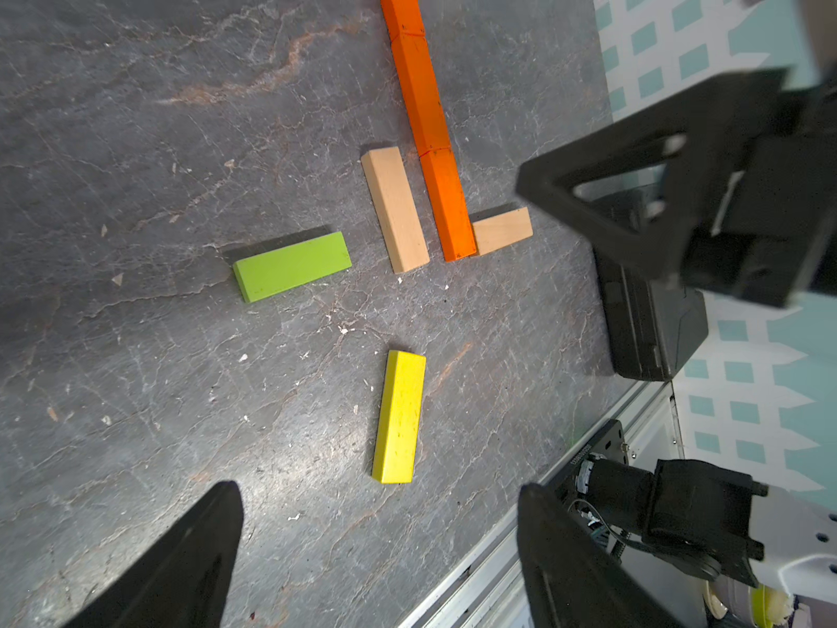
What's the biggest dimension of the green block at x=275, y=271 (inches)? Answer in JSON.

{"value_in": 3.0}

